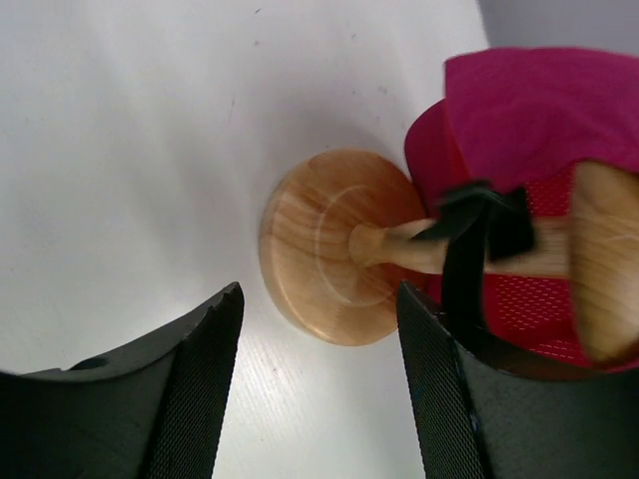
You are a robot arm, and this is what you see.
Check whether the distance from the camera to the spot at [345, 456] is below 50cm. Yes.
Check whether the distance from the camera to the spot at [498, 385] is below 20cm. Yes.
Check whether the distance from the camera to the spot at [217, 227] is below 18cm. No.
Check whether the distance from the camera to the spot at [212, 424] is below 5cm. No.
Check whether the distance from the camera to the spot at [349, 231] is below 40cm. Yes.
